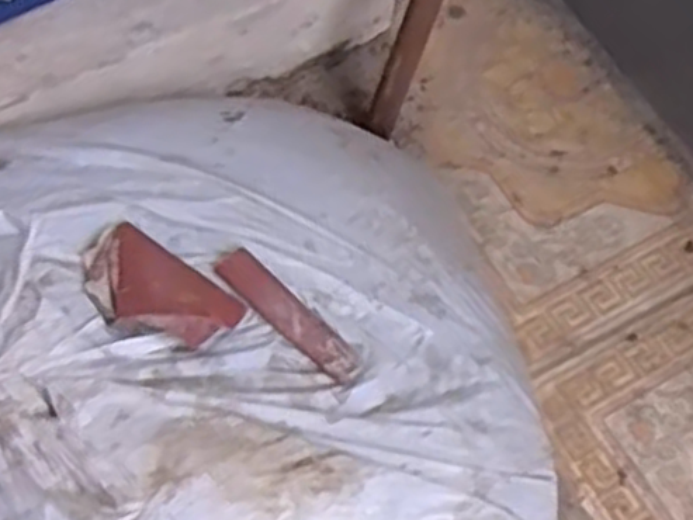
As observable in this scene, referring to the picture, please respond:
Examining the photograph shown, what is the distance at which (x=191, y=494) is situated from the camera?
50.9 cm

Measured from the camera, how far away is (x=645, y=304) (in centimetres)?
71.9

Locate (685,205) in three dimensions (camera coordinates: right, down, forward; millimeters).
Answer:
(259, -41, 759)

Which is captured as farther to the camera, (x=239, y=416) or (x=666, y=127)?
(x=666, y=127)

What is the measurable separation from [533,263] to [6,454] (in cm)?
39.3

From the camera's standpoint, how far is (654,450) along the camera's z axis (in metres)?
0.669

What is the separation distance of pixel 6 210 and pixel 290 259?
0.546ft

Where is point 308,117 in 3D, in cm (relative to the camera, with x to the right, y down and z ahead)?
(-2.6, -9.7, 67.0)

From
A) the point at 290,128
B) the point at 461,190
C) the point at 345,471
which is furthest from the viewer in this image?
the point at 461,190

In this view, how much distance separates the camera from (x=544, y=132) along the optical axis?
78.3 cm

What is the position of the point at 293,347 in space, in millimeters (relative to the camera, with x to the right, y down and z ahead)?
(-31, 50, 564)

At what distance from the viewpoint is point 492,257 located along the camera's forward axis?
732mm

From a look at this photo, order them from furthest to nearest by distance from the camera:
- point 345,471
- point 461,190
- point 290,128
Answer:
point 461,190 → point 290,128 → point 345,471

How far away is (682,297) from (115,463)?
0.428m

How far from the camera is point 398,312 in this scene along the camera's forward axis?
575 mm

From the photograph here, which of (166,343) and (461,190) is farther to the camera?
(461,190)

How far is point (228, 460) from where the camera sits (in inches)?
20.31

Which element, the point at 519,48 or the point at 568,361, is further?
the point at 519,48

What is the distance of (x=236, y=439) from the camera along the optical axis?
1.710ft

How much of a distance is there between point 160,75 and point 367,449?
32.1 centimetres

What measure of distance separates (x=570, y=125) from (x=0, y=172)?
433 millimetres

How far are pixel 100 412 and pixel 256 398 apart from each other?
0.085 m

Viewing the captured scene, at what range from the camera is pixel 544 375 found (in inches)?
26.99
